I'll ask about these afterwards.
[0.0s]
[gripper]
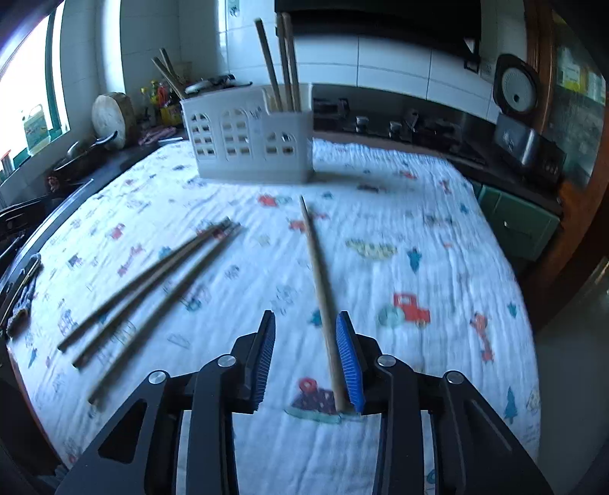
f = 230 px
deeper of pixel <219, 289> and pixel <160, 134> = pixel <160, 134>
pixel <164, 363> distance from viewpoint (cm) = 14.2
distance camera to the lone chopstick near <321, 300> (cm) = 18.2
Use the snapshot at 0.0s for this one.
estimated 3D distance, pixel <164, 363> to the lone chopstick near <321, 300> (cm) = 13.4
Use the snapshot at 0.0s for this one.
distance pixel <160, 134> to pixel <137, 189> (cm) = 53.2
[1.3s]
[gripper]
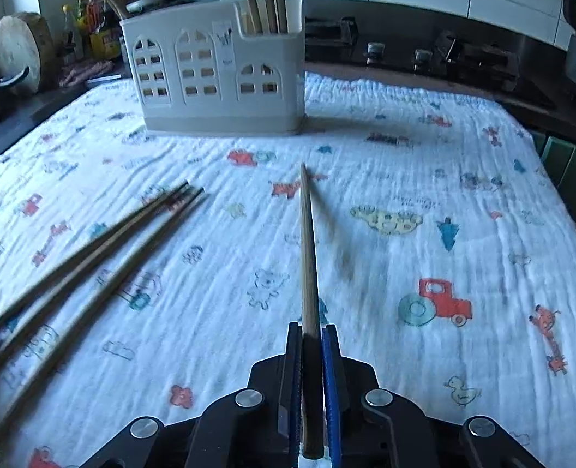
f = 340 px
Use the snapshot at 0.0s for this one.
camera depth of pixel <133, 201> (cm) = 32.5
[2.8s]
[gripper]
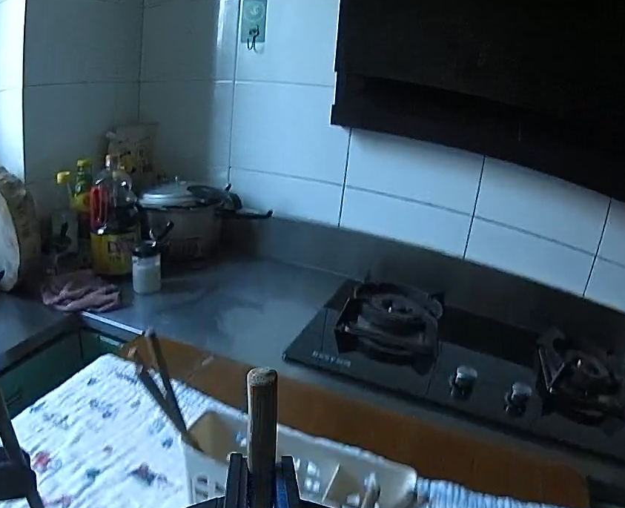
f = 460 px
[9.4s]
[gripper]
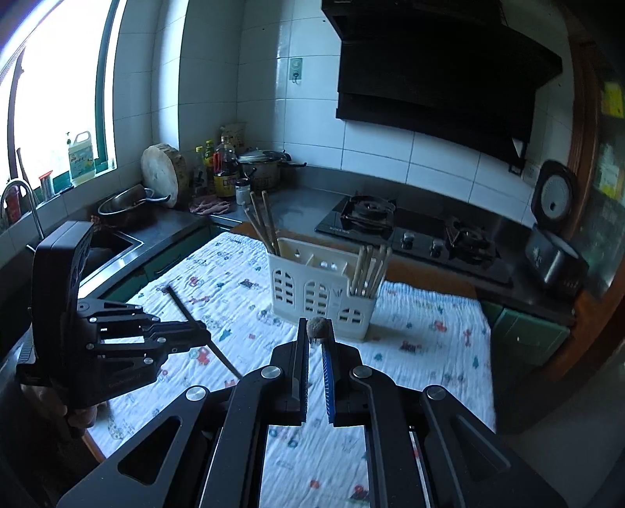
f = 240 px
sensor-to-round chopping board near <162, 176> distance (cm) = 83.1
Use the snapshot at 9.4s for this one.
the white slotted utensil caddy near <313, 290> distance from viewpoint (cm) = 38.8
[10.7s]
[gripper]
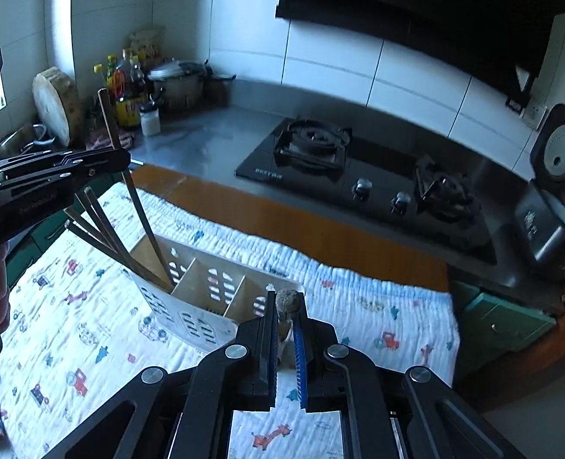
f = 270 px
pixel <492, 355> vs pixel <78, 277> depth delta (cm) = 26.8
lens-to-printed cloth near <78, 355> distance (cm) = 28.2
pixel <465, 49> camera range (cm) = 54.5
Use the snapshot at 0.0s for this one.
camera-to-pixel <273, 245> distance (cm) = 23.1
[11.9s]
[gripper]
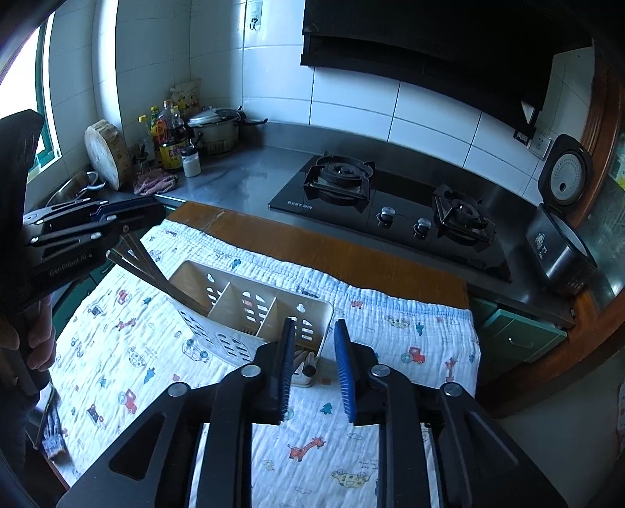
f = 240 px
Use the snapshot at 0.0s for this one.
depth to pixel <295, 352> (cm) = 15.4
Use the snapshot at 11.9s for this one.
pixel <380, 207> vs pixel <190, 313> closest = pixel <190, 313>
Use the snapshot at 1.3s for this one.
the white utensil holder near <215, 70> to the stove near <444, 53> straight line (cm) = 71.7
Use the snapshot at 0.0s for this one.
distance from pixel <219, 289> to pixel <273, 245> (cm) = 7.0
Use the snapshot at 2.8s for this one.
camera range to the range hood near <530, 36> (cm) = 82.2
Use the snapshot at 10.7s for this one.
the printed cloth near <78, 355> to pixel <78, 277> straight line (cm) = 15.3
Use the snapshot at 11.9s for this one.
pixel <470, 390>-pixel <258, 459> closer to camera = pixel <258, 459>
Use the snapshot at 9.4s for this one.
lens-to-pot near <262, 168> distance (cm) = 106.4
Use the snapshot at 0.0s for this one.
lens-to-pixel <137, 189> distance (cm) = 36.1
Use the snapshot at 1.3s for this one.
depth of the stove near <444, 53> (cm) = 72.3
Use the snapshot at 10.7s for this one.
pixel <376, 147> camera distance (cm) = 88.2
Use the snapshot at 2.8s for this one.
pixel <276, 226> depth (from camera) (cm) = 122.2
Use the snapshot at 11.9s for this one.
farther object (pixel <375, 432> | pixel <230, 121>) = pixel <230, 121>
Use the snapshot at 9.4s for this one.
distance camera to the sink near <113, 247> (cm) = 69.1
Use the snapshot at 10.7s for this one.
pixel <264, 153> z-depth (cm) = 73.9
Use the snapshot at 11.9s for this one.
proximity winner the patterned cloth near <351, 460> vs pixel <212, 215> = patterned cloth near <351, 460>
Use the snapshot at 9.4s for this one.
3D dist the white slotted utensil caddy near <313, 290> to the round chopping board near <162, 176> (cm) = 88.1
